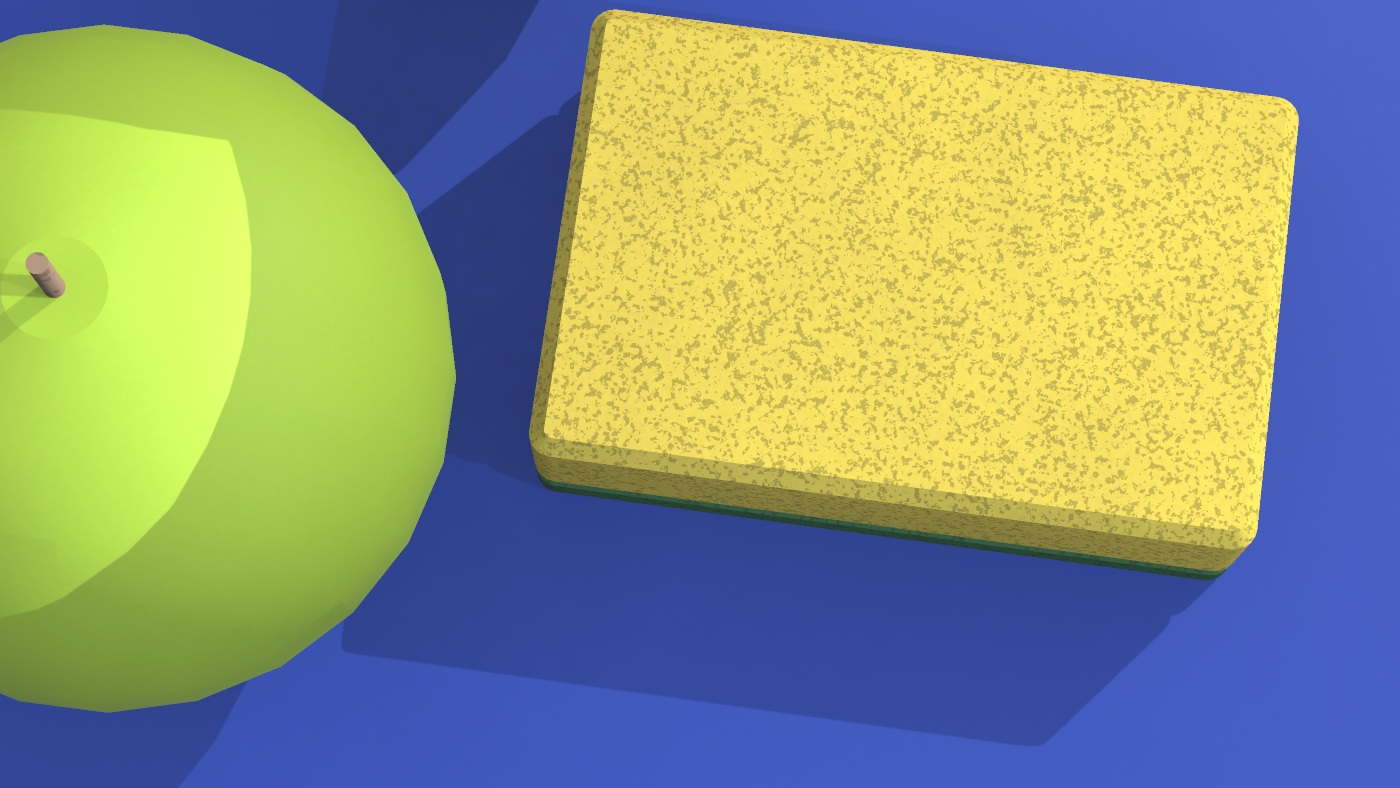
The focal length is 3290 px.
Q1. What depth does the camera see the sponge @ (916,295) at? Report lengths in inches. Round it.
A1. Looks like 17 inches.

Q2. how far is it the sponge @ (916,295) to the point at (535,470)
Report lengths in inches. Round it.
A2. I get 2 inches.

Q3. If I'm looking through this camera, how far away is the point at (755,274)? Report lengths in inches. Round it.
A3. It's roughly 17 inches from the lens.

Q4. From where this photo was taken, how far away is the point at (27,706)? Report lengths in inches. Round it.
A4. It's roughly 17 inches from the lens.

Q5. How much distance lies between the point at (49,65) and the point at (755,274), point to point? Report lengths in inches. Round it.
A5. They're about 4 inches apart.

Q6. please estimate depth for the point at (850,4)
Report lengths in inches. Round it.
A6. Approximately 18 inches.

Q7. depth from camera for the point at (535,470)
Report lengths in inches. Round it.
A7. It's about 17 inches away.

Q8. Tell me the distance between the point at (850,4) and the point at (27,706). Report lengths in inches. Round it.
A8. Close to 6 inches.

